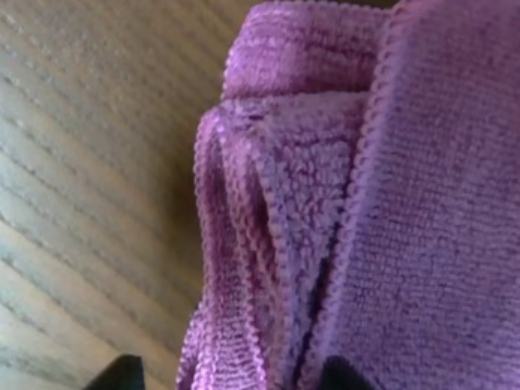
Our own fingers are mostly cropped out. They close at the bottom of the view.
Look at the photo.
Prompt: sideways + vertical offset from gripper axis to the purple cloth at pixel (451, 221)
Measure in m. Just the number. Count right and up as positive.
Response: +0.050, +0.023

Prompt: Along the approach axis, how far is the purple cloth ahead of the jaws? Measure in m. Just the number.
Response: 0.024

